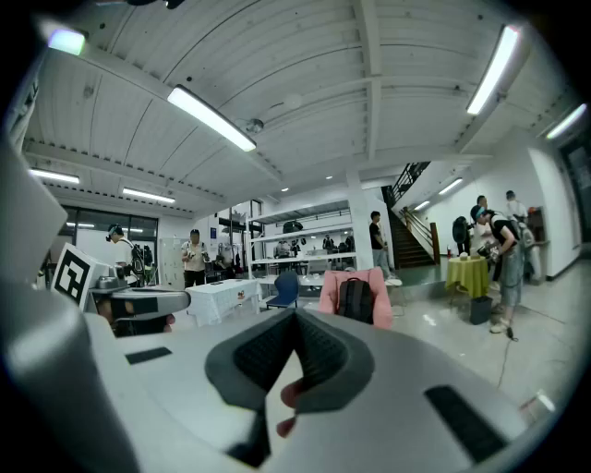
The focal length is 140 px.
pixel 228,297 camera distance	1446 millimetres
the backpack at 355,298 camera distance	1099 millimetres
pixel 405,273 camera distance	3085 millimetres
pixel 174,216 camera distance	3847 millimetres
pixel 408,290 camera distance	2056 millimetres
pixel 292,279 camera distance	2173 millimetres
